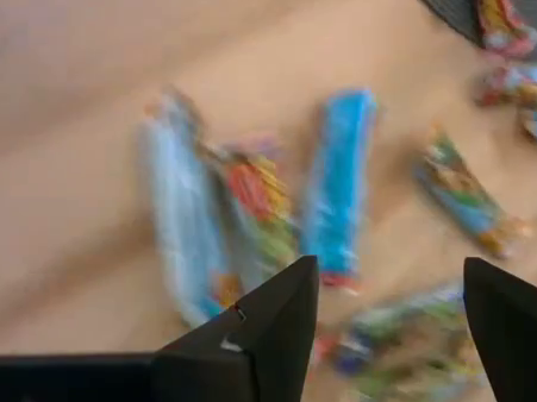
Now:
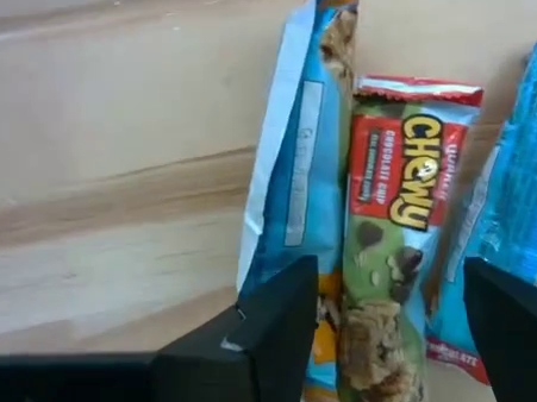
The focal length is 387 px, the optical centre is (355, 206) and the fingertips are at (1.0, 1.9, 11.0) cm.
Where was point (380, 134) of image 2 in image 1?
[246, 177]
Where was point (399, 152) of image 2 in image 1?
[261, 184]
